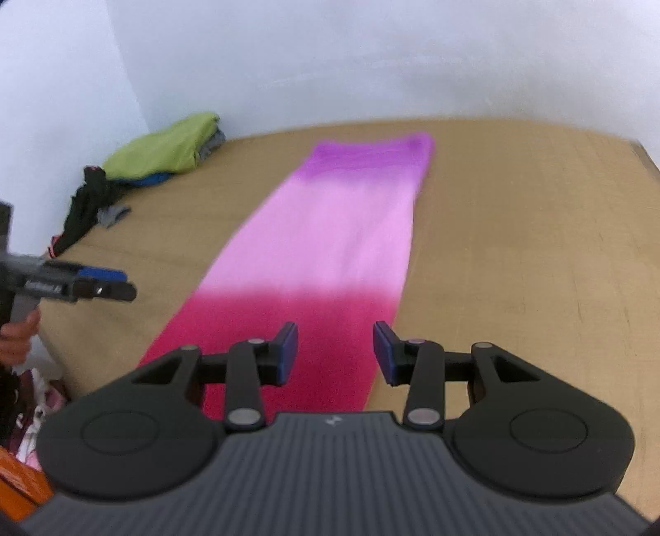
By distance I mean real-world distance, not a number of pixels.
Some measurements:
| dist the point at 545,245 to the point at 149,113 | 127 cm |
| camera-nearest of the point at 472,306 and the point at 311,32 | the point at 472,306 |
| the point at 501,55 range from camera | 45 cm |
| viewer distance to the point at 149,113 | 93 cm |
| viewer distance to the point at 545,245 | 27 cm |
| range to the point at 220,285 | 35 cm |
